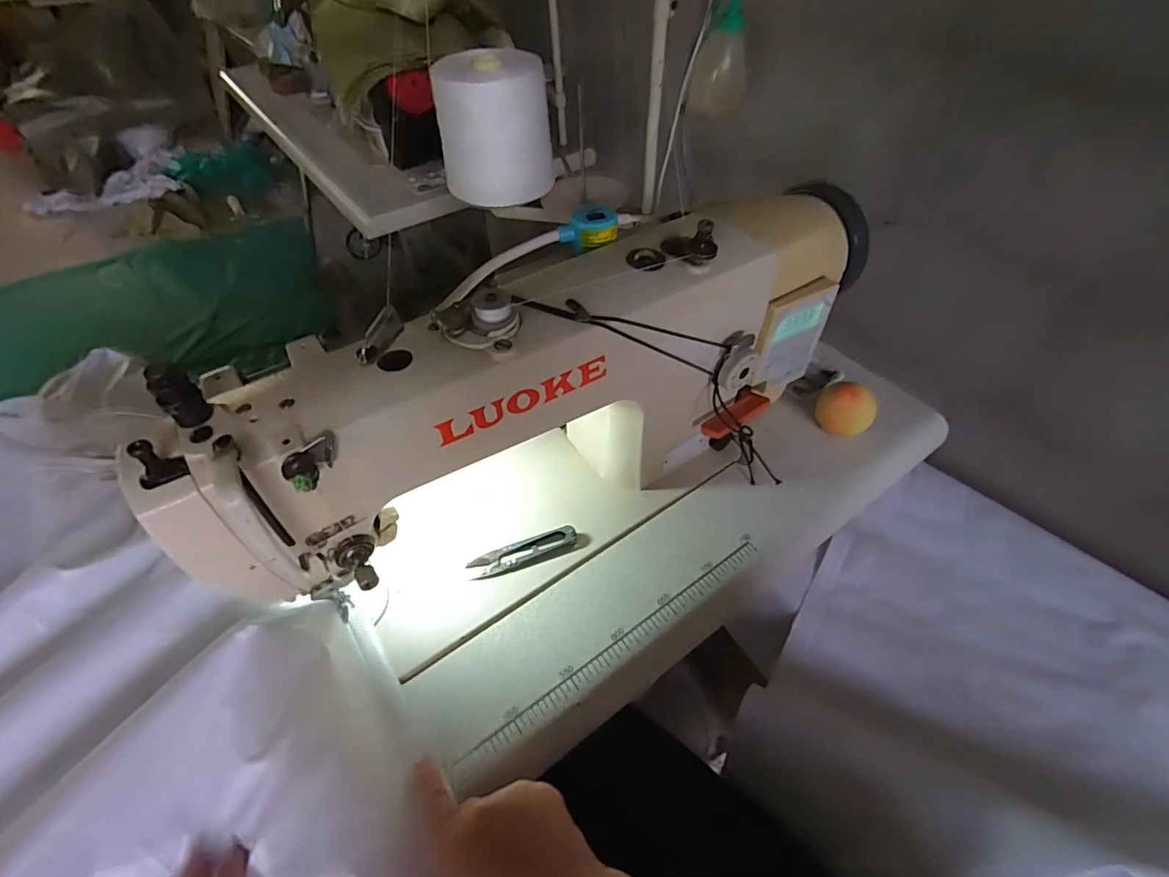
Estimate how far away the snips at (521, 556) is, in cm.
46.7
